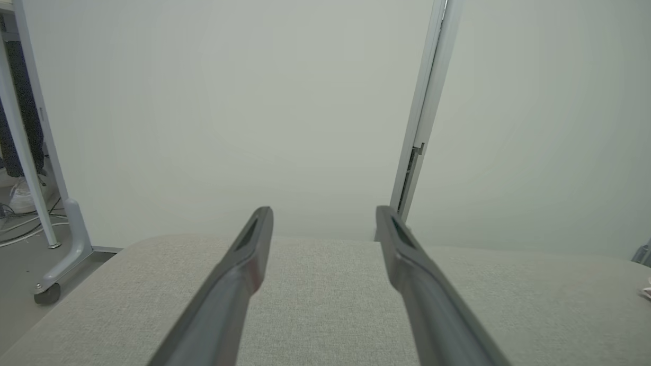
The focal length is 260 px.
[request] I'd like the distance from the camera to the wheeled frame leg at (78, 230).
1) 254.3 cm
2) 451.3 cm
3) 143.3 cm
4) 80.7 cm
[reply] 4
[request] The spot at (341, 253) or the spot at (300, 231): which one is nearer the camera?
1) the spot at (300, 231)
2) the spot at (341, 253)
[reply] 2
[request] Depth of the spot at (447, 296) from the viewer?
1) 6.4 cm
2) 2.9 cm
[reply] 1
[request] What is the direct line distance between the spot at (196, 120) and the wheeled frame leg at (78, 230)?
1) 121.9 cm
2) 55.9 cm
3) 25.6 cm
[reply] 2
[request] Check: the spot at (379, 89) nearer than 95 cm to camera?
1) No
2) Yes
[reply] 2
[request] Has the spot at (196, 120) got more than 42 cm of space between it and the camera?
1) Yes
2) No
[reply] 1
